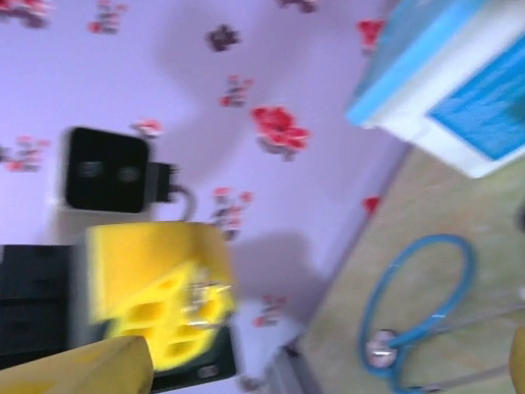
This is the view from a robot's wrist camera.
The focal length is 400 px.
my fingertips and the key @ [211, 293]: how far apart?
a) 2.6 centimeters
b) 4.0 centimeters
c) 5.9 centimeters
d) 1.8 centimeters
c
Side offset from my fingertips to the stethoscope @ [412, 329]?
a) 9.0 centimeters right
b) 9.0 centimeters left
a
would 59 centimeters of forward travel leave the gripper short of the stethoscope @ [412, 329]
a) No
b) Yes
a
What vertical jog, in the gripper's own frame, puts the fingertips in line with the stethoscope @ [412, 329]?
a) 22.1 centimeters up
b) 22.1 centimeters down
b
